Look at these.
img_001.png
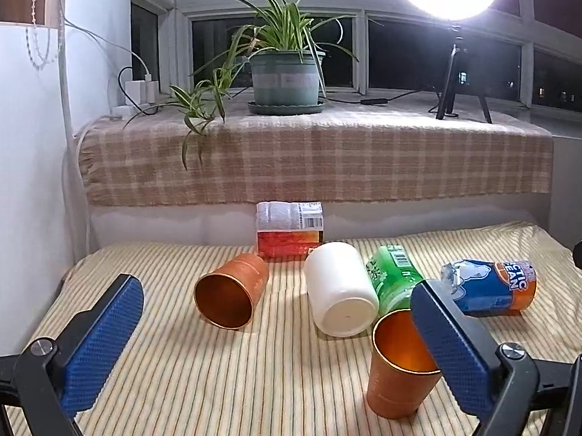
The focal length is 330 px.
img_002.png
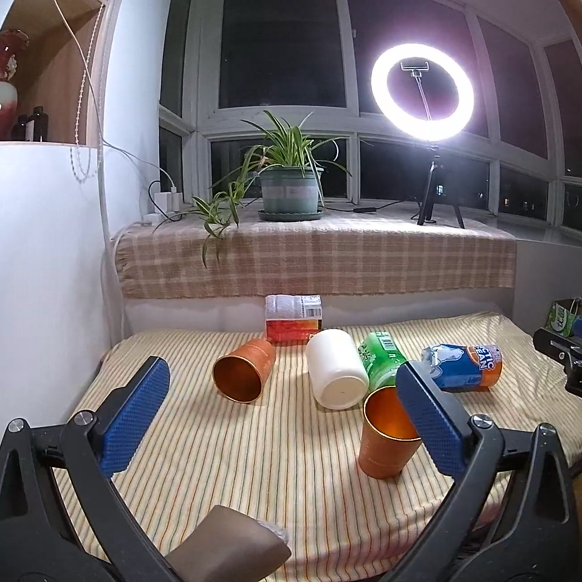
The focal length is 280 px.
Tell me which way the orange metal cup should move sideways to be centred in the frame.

left

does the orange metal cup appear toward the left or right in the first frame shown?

right

